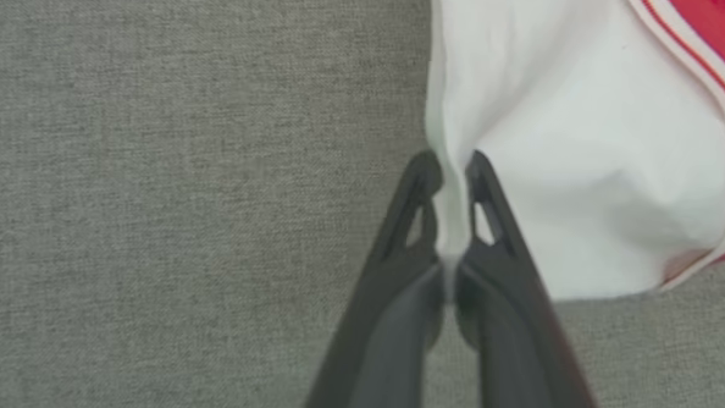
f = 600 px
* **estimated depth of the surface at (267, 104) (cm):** 18.4
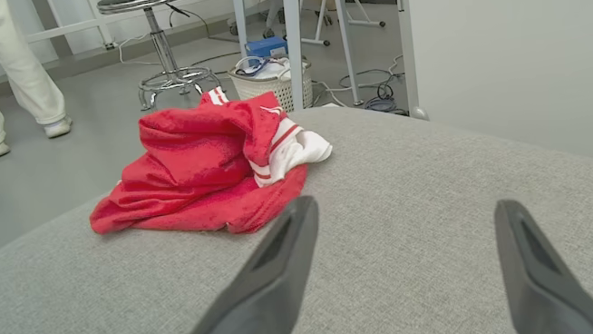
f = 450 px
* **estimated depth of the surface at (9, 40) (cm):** 174.5
